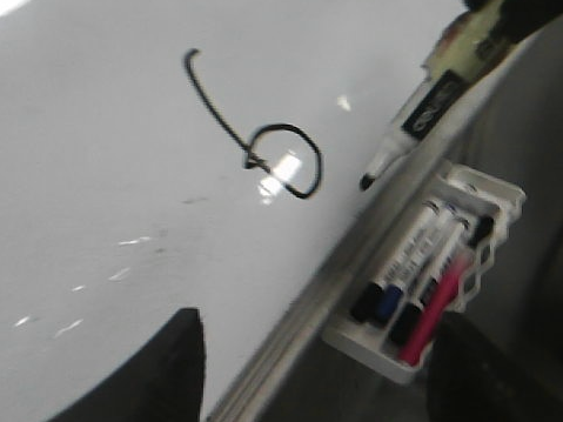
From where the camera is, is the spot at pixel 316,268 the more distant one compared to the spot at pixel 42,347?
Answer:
yes
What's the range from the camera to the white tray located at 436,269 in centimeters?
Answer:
49.1 cm
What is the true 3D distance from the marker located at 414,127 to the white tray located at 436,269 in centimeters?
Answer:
29.4 cm
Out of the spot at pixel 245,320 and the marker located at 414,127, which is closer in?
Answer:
the marker located at 414,127
